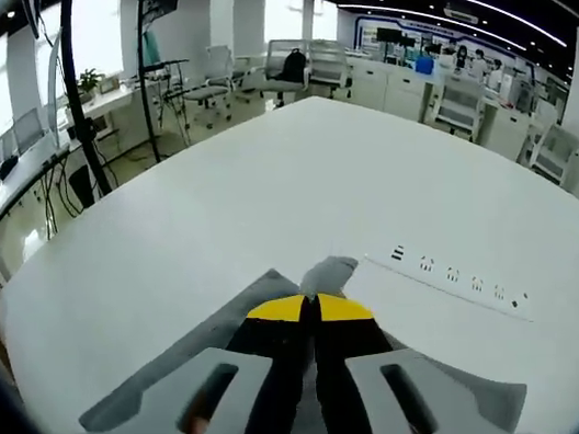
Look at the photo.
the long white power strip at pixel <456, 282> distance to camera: 236 millimetres
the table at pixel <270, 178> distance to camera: 403 millimetres
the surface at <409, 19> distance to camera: 3738 millimetres
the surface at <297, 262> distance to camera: 275 millimetres
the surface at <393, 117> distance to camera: 672 millimetres
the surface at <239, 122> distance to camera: 2438 millimetres
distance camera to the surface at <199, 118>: 2597 millimetres
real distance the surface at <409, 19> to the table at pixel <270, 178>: 6798 millimetres
